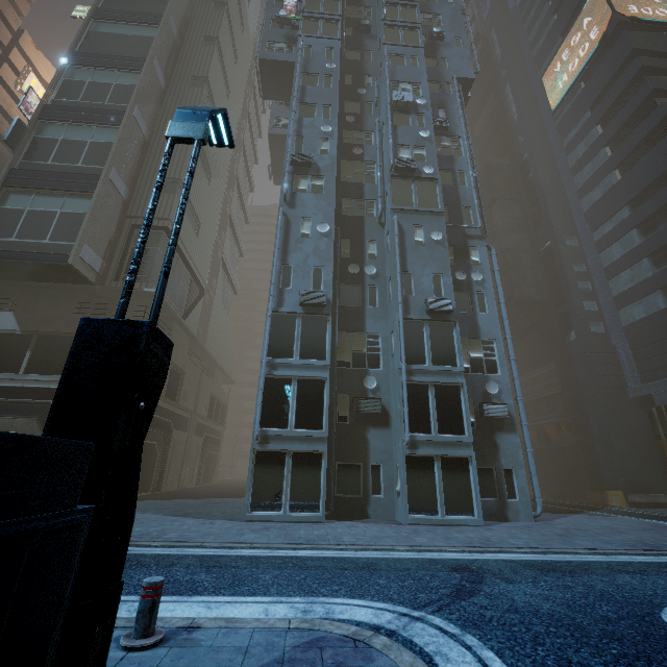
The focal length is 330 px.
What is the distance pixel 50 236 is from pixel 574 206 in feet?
140

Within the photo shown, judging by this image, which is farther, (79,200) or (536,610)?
(79,200)

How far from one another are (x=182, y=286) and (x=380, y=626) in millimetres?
28115

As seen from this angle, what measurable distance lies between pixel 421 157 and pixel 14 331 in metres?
26.3

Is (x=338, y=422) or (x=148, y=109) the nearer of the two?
(x=338, y=422)

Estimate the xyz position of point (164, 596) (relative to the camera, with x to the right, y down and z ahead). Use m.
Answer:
(-2.62, 4.08, 5.17)

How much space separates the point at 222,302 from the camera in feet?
131

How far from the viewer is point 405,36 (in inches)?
971

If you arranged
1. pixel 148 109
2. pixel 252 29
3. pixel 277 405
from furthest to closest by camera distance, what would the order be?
pixel 252 29 > pixel 148 109 > pixel 277 405

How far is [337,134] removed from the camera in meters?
20.1

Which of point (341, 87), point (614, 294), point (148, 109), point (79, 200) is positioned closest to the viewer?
point (79, 200)

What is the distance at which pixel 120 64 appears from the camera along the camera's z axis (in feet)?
82.6

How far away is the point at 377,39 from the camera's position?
86.4ft

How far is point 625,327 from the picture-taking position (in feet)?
88.8

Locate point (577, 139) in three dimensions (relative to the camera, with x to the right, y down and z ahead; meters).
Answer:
(24.43, -19.43, 33.34)

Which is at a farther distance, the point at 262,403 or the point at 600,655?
the point at 262,403

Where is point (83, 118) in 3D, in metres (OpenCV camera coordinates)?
(-17.09, -14.73, 22.83)

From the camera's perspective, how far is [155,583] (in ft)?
13.0

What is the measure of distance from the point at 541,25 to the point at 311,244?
156ft

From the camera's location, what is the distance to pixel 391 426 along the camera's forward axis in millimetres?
15312

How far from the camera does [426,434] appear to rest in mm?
13961

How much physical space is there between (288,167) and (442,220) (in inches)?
351

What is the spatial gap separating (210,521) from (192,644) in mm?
9198
